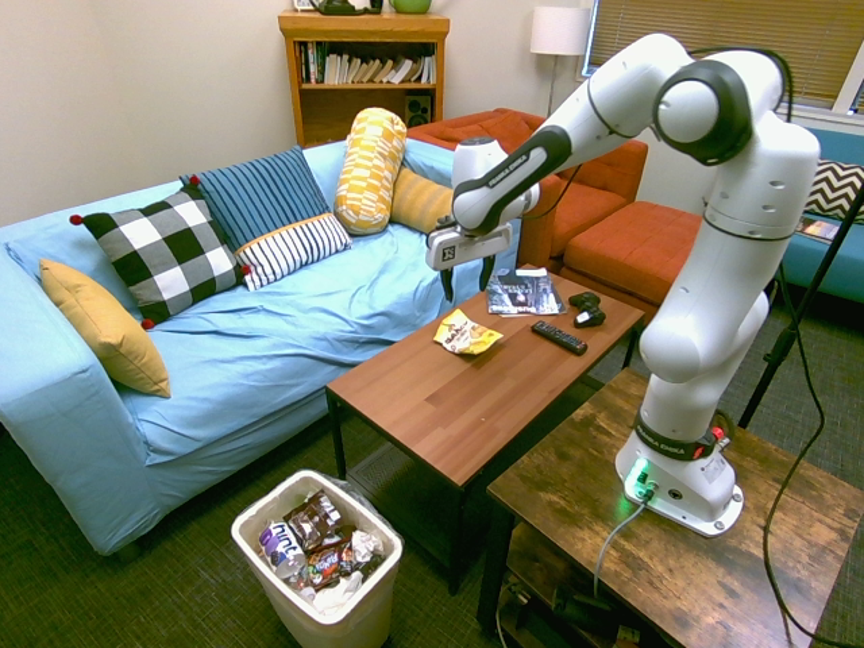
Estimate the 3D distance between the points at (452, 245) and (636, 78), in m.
0.474
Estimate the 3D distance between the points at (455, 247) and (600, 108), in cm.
42.0
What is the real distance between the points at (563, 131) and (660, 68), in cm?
14.7
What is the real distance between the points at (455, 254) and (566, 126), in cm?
38.1
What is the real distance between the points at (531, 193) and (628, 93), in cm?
27.3
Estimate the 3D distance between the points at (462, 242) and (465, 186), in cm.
19.9
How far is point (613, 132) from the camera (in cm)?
76.0
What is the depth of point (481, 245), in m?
1.121
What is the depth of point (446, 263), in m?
1.097
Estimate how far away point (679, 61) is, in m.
0.678
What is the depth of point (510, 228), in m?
1.133
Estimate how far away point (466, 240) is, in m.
1.096
